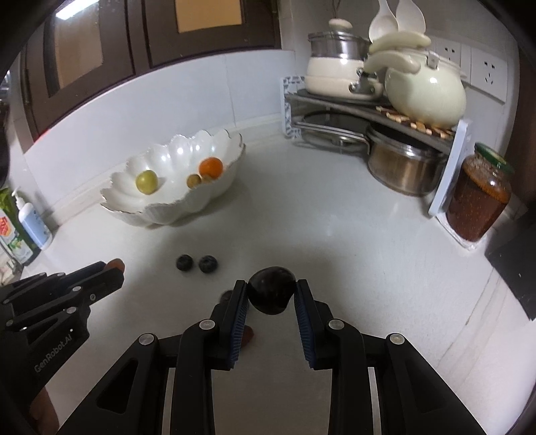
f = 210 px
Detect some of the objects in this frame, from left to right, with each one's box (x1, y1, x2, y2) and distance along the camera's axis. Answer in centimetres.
- white scalloped bowl: [101, 130, 245, 226]; 41.7 cm
- green round fruit: [136, 170, 158, 195]; 33.7 cm
- blueberry: [176, 254, 193, 272]; 23.2 cm
- blueberry: [199, 255, 218, 273]; 22.8 cm
- orange fruit: [199, 157, 223, 180]; 34.9 cm
- stainless steel saucepan: [366, 124, 447, 196]; 27.6 cm

